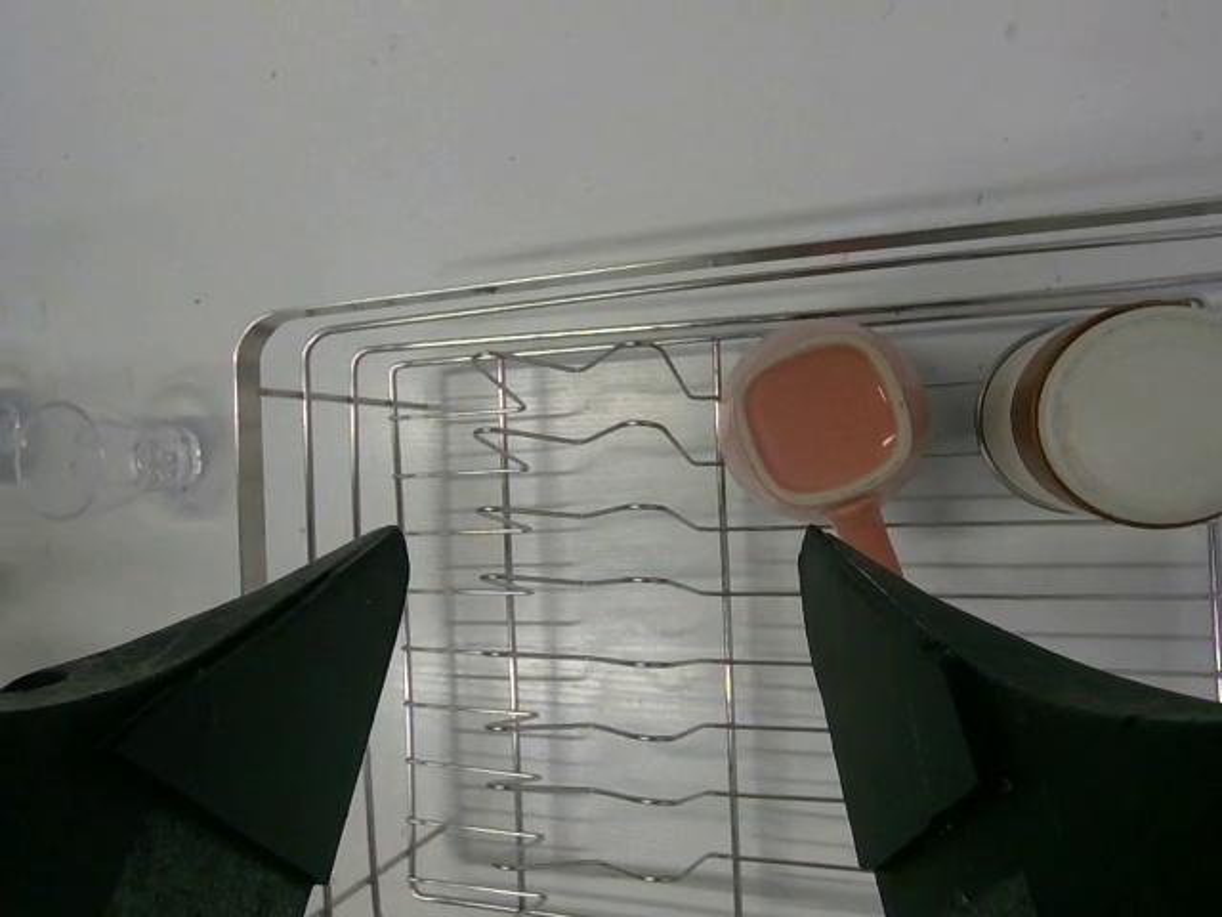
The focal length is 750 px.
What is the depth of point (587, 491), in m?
0.387
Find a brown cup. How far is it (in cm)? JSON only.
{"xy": [1116, 411], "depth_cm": 22.2}
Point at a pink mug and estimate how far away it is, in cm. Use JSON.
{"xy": [821, 419], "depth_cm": 22.7}
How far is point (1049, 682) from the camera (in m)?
0.075
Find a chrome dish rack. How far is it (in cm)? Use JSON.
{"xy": [249, 478], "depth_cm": 31.5}
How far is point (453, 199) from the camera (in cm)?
40.8
